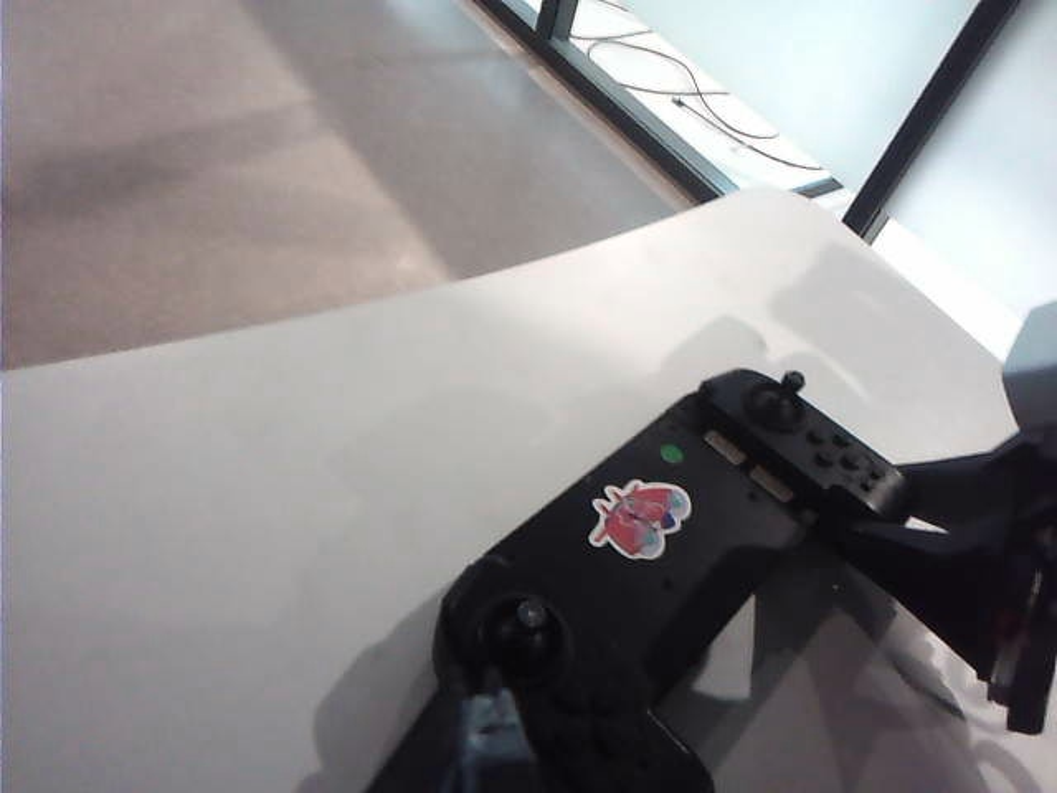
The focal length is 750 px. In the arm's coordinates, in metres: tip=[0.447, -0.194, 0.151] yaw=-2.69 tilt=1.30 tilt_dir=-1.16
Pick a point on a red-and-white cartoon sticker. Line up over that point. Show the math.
Red-and-white cartoon sticker: at (639, 512)
Going straight down, the gripper lands: below the image
Offset right in the image ≈ 0.071 m
Offset up in the image ≈ 0.142 m
Image right, in the arm's axes = (cos(yaw), sin(yaw)) = (cos(-2.69), sin(-2.69)) = (-0.900, -0.436)
Image up, in the arm's axes = (-sin(yaw), cos(yaw)) = (0.436, -0.900)
Move = offset right × image right + offset up × image up = 0.071 × (-0.900, -0.436) + 0.142 × (0.436, -0.900) = (-0.002, -0.159) m
Target = tip + move = (0.447, -0.194) + (-0.002, -0.159) = (0.445, -0.353) m
Length of the move = √((-0.002)² + (-0.159)²) = 0.159 m
Lined up before the move (within 0.02 m)? 0.159 ≥ 0.02, so no
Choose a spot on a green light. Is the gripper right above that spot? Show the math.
Green light: at (673, 455)
Going straight down, the gripper lands: below the image
Offset right in the image ≈ 0.089 m
Offset up in the image ≈ 0.176 m
Image right, in the arm's axes = (cos(yaw), sin(yaw)) = (cos(-2.69), sin(-2.69)) = (-0.900, -0.436)
Image up, in the arm's axes = (-sin(yaw), cos(yaw)) = (0.436, -0.900)
Move = offset right × image right + offset up × image up = 0.089 × (-0.900, -0.436) + 0.176 × (0.436, -0.900) = (-0.003, -0.197) m
Target = tip + move = (0.447, -0.194) + (-0.003, -0.197) = (0.444, -0.391) m
Length of the move = √((-0.003)² + (-0.197)²) = 0.197 m
Lined up (within 0.02 m)? 0.197 ≥ 0.02, so no
